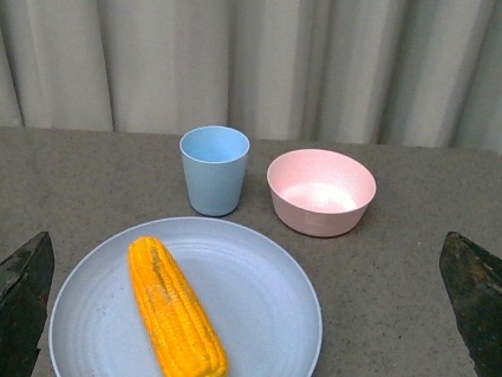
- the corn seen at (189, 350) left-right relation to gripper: left
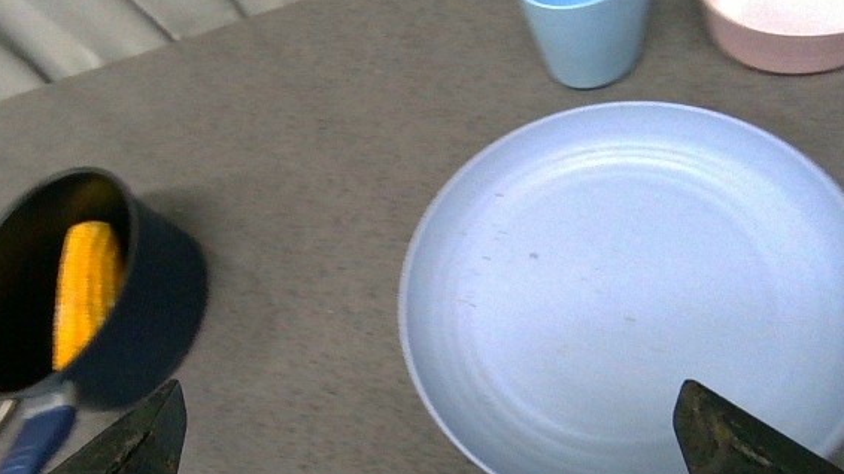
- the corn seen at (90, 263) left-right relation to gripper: left
